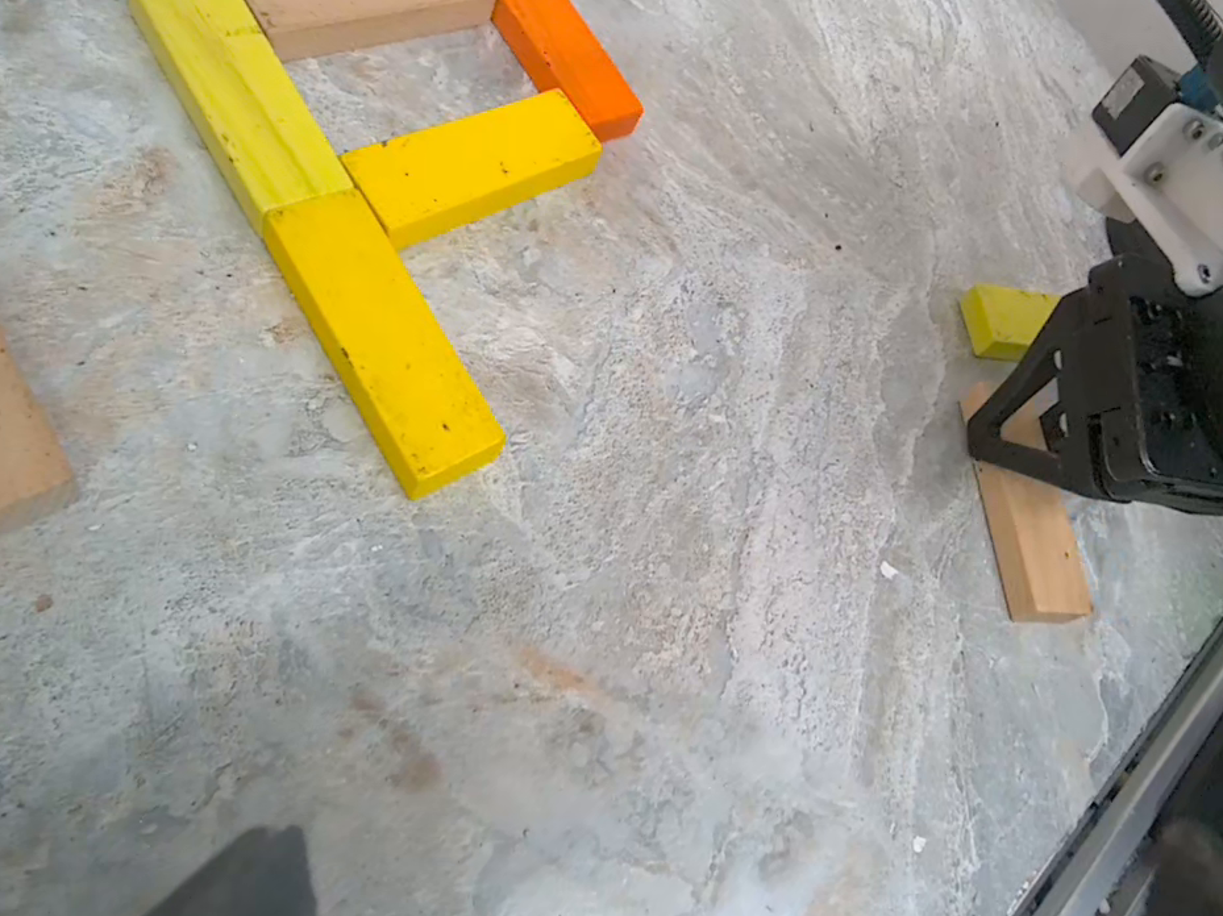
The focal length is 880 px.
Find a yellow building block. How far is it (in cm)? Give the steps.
Position in the image: (248, 109)
Edges: (189, 113), (278, 60)
Span in the image = √((278 - 189)² + (113 - 60)²) = 104 px
True span ≈ 3.1 cm
Depth = focal length × true span / span in the image = 880 × 3.1 / 104 = 26.2 cm
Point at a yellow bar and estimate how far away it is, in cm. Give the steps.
Position in the image: (440, 175)
Edges: (459, 120), (493, 211)
Span in the image = √((493 - 459)² + (211 - 120)²) = 97 px
True span ≈ 3.3 cm
Depth = focal length × true span / span in the image = 880 × 3.3 / 97 = 29.9 cm
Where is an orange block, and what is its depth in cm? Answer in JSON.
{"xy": [537, 16], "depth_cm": 34.6}
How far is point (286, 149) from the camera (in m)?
0.271
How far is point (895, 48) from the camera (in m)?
0.475
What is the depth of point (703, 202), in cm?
35.7
